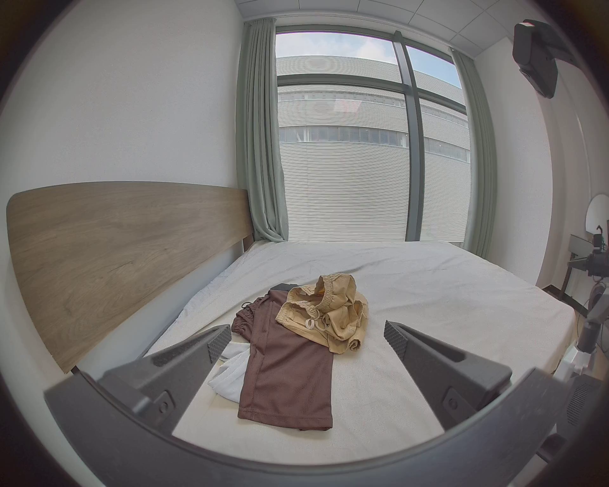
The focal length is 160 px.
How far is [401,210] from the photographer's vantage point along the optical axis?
1.55 metres

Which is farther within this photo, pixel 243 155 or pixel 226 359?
pixel 243 155

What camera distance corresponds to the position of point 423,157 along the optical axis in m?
1.27

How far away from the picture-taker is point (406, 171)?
1445 mm

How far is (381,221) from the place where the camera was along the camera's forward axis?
158.1 cm

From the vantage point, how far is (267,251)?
1.20 m

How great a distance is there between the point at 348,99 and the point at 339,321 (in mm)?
1881

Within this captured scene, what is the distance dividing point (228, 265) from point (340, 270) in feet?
2.39

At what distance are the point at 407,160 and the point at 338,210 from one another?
0.93m

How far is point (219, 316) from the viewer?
509 mm

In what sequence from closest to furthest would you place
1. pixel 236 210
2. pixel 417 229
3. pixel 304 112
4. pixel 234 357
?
pixel 234 357 < pixel 236 210 < pixel 304 112 < pixel 417 229

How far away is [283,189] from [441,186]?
1.62 m

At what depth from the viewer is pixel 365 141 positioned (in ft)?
4.52

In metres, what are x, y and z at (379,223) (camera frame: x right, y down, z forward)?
(0.774, -0.213, 1.586)

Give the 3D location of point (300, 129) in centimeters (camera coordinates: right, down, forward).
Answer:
(-2.8, -107.4, 134.9)

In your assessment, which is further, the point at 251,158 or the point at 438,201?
the point at 438,201

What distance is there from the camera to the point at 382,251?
1.20 meters

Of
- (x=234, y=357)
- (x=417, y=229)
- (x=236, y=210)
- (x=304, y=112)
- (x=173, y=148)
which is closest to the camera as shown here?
(x=234, y=357)

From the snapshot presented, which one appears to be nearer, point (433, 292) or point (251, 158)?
point (433, 292)

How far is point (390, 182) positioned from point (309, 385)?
173.9 cm

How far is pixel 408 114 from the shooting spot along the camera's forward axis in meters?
1.26

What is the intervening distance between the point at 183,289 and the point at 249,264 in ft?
1.34

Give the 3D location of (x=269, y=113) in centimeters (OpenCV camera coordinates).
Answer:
(-29.3, -111.4, 115.5)
